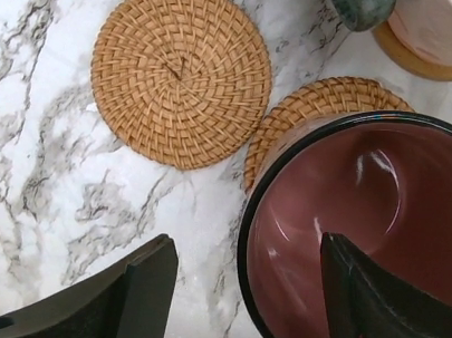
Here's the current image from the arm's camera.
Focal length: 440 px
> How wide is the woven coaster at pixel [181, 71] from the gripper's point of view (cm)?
around 9.9 cm
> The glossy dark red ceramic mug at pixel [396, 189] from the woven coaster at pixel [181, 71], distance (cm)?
around 13.0 cm
